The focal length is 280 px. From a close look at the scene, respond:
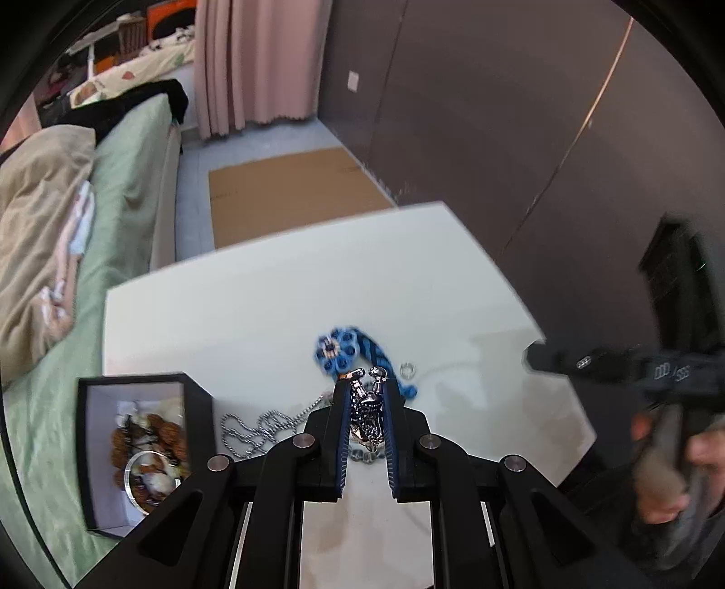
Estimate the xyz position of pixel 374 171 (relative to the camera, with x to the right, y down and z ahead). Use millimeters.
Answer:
(45, -619, 1092)

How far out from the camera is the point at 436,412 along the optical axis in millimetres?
216

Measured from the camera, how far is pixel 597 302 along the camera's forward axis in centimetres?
44.5

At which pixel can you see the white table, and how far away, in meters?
[254, 308], 0.237 meters

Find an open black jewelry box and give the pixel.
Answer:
(135, 444)

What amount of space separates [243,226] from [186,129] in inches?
35.52

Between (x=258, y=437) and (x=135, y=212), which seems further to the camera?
(x=135, y=212)

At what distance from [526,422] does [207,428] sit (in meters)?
0.271

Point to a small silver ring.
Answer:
(408, 369)

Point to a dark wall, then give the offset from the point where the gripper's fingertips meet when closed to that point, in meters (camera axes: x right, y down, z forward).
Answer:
(498, 135), offset (0.332, -0.478, 0.396)

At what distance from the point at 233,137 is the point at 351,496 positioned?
5.551ft

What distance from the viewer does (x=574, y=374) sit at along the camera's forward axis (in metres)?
0.123

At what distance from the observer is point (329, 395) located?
0.692 feet

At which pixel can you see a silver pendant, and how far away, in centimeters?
(367, 415), 11.6 centimeters

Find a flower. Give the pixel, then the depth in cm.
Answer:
(337,351), 22.1 cm

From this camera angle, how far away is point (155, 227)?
1.600 ft

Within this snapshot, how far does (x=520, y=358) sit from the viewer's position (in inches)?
9.89

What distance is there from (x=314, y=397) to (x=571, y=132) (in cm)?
65.4

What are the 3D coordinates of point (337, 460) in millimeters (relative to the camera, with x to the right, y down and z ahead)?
(-8, 43, 74)

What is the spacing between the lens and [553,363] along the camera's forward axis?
13.3 centimetres

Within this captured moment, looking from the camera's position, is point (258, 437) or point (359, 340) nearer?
point (258, 437)

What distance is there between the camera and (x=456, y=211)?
774mm
